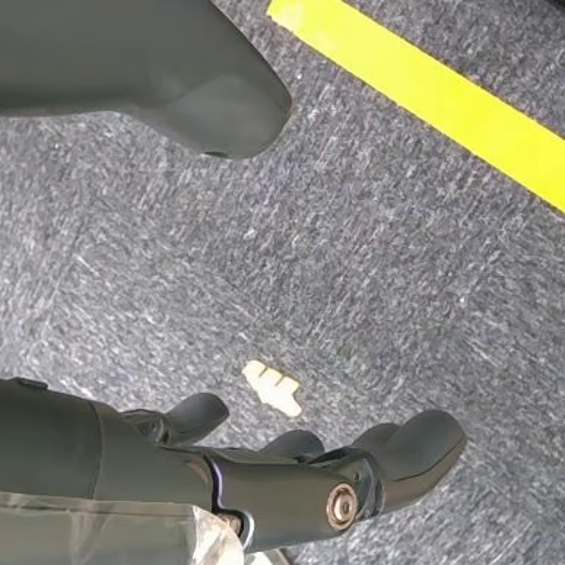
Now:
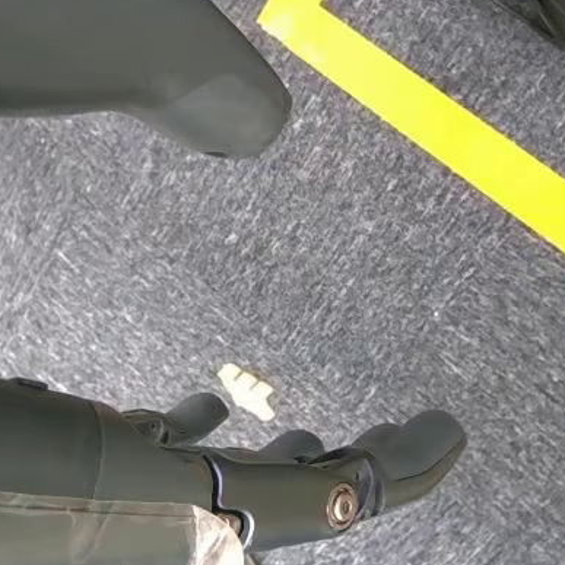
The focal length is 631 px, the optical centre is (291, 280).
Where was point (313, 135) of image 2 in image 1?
[328, 124]
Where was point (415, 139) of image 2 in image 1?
[433, 123]
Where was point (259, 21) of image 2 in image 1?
[269, 12]
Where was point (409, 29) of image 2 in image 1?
[422, 12]
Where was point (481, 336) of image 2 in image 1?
[509, 320]
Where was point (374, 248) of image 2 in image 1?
[396, 237]
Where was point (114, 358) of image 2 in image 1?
[137, 360]
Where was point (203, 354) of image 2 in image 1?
[227, 352]
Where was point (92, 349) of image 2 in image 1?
[115, 352]
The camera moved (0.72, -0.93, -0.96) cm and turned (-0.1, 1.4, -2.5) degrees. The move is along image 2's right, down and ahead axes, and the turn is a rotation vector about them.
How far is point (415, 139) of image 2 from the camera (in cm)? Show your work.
Match in image 1: (433, 123)
Lens distortion: small
With the camera's turn undone = (433, 123) rotated by (0.1, -1.4, 2.5) degrees = (424, 129)
Disparity in y = 129 - 139 = -10 px
Pixels from centre = 129 - 280 = -151 px
Depth = (focal length * move down - pixels from centre * move ahead) / disparity = (631 * (-0.93) - (-151) * (-0.96)) / (-10) = (-586.83 - 144.96) / (-10) = -731.79 / (-10) = 73.2 cm
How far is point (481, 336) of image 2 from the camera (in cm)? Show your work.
Match in image 1: (509, 320)
Lens distortion: small
With the camera's turn undone = (509, 320) rotated by (0.1, -1.4, 2.5) degrees = (490, 328)
Disparity in x = 490 - 481 = 9 px, too small to triangulate
Estimated depth ≈ 71.8 cm
